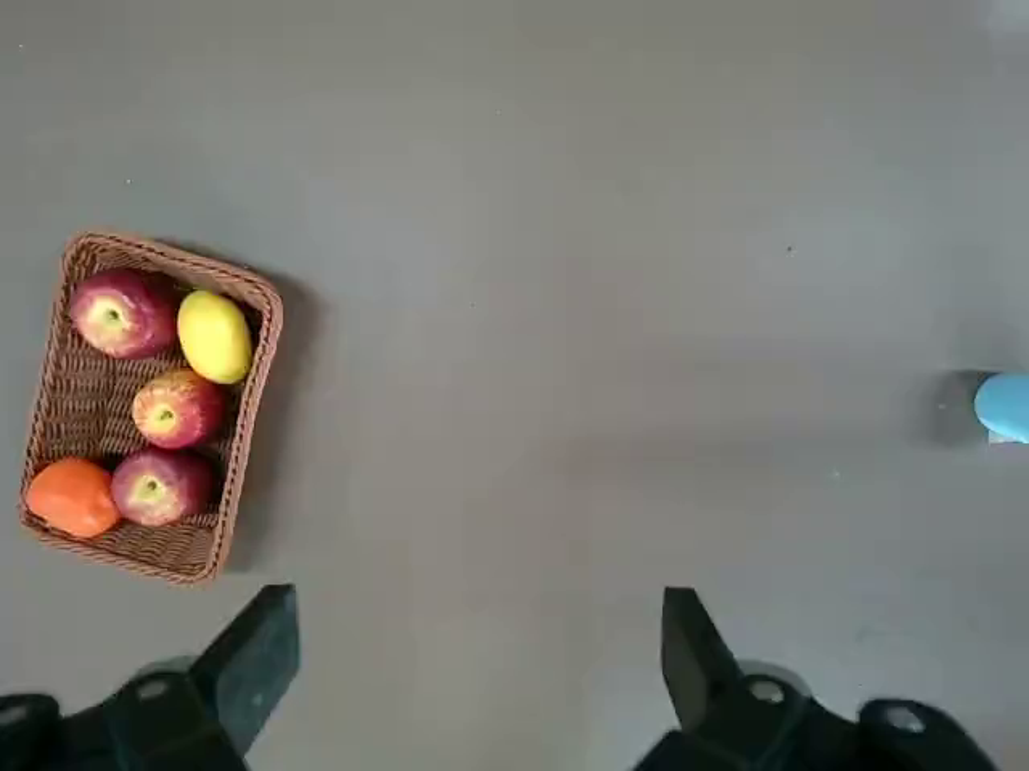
Operator: 10 centimeters of clearance, enough for the yellow fruit at (216, 336)? Yes or no?
Robot: Yes
Operator: the depth at the orange fruit at (71, 497)?
Robot: It's roughly 55.9 centimeters from the lens.
